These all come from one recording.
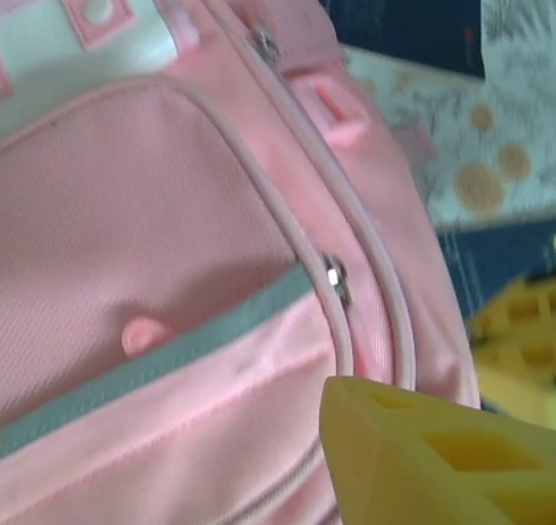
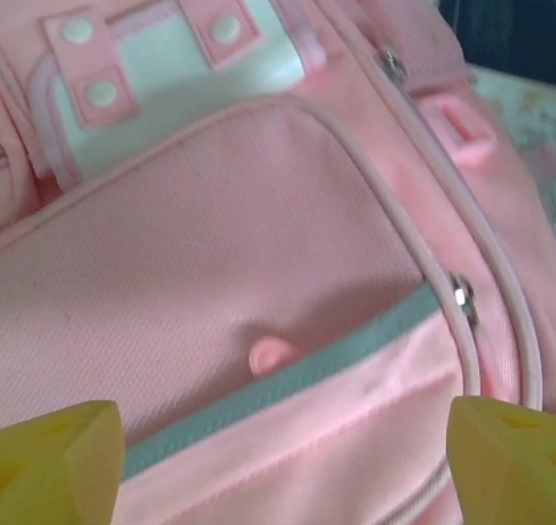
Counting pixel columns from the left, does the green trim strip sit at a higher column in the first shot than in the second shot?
no
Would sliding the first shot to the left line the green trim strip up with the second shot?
no
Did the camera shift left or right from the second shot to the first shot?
right
